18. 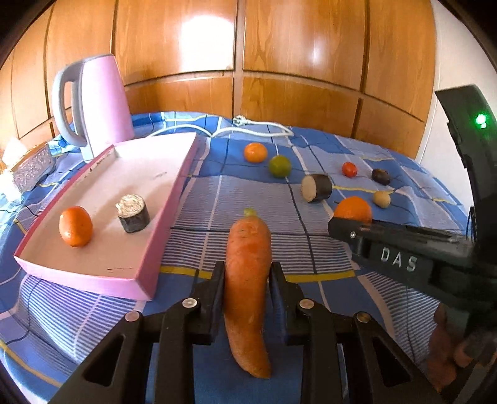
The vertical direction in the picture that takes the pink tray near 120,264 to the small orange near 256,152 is up.
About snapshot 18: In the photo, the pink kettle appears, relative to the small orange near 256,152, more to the left.
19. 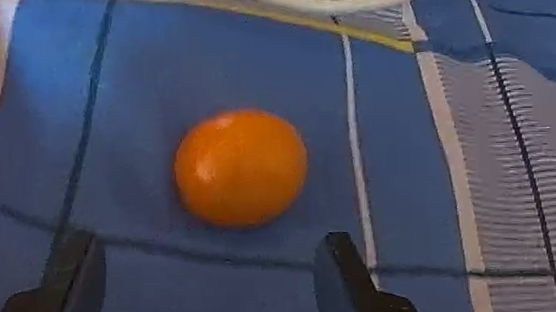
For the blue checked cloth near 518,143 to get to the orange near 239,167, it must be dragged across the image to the left.
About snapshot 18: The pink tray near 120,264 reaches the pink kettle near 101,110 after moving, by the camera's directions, 18.5 cm to the left, 25.4 cm up and 12.1 cm forward.
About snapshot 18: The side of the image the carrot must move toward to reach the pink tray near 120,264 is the left.
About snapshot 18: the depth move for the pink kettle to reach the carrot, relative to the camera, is closer
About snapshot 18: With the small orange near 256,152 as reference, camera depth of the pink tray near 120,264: closer.
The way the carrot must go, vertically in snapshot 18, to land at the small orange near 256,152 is up.
